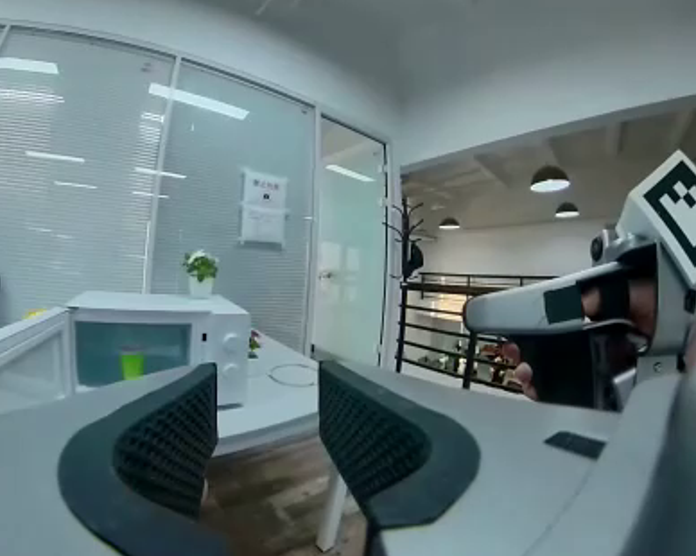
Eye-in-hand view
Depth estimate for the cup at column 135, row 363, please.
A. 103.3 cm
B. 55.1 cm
B.
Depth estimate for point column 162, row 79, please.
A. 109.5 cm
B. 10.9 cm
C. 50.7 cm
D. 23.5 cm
A.
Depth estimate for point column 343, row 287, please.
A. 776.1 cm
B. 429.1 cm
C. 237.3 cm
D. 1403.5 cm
C.
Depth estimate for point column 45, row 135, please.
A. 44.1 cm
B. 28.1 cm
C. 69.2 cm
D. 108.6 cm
C.
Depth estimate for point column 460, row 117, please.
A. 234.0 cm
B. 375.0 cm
A.
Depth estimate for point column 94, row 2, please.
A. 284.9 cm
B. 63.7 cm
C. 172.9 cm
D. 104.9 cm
B.
